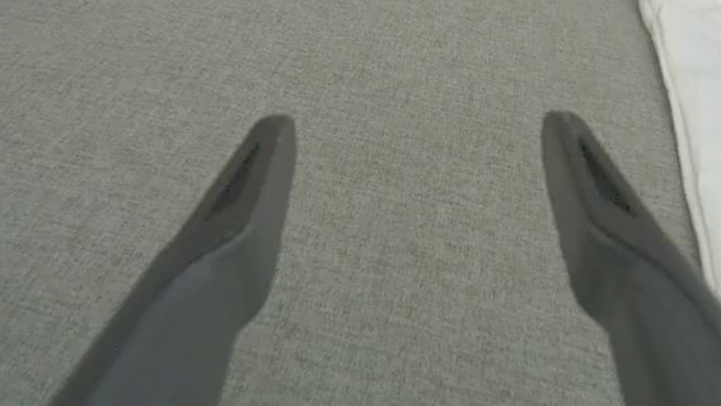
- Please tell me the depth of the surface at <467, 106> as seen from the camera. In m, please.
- approximately 0.241 meters
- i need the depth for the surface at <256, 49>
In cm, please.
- approximately 25.4 centimeters
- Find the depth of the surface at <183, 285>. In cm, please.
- approximately 8.1 centimeters
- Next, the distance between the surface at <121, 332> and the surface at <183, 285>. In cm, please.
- approximately 1.0 centimeters
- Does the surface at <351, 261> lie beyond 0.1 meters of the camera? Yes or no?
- yes
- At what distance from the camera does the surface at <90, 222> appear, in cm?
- approximately 19.4 centimeters
